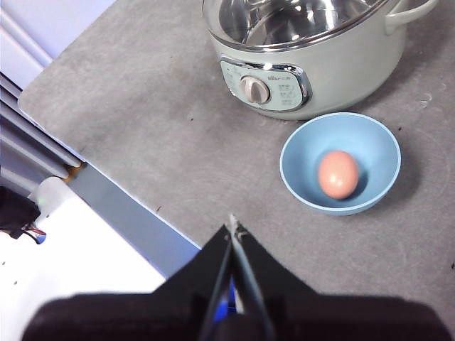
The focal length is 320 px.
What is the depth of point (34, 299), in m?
0.439
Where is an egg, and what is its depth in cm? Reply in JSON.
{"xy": [338, 170], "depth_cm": 34.7}
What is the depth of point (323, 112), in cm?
40.6
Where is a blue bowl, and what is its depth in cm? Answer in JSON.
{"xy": [356, 134], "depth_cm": 37.2}
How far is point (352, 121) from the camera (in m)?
0.364
